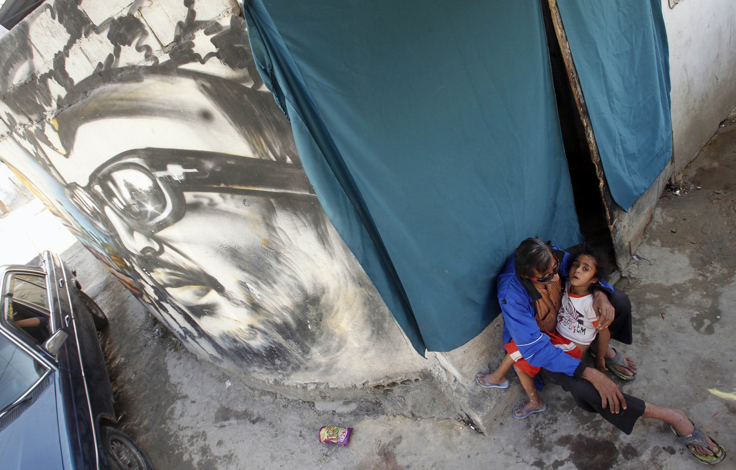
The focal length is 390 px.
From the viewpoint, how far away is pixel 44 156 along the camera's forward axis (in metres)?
2.65

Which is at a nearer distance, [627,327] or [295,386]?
[627,327]

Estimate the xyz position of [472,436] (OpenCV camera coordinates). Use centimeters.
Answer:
(71, 136, 265)

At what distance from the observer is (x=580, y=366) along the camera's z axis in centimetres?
218

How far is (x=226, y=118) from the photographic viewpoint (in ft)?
6.58

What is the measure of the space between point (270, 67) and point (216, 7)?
522 millimetres

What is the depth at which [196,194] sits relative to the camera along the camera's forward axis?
2346 mm

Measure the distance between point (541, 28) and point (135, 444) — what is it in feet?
13.8

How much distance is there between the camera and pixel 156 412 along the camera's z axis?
3.87m

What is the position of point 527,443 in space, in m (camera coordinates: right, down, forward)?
(1.02, 1.33, 2.50)

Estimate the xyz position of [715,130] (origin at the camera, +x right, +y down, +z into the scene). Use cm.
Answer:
(418, -126, 471)

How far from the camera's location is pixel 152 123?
213 cm

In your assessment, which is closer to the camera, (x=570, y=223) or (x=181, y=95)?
(x=181, y=95)

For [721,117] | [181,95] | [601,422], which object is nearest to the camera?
[181,95]

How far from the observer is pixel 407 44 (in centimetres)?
165

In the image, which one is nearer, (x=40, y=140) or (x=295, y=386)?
(x=40, y=140)

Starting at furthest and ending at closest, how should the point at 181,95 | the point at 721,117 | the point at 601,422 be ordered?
the point at 721,117 → the point at 601,422 → the point at 181,95

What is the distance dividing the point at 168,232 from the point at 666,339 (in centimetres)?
350

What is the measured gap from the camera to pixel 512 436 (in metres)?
2.56

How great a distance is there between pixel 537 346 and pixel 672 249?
6.87ft

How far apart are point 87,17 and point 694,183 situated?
17.1ft

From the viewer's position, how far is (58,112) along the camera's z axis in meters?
2.31

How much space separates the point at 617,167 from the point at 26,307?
201 inches
